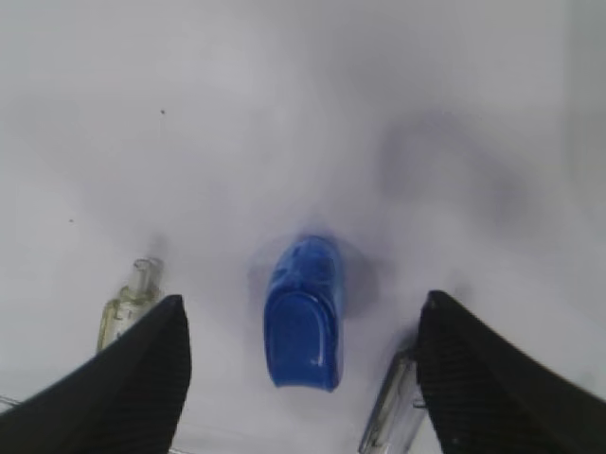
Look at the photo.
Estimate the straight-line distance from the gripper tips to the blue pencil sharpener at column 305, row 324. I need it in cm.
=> 0.8 cm
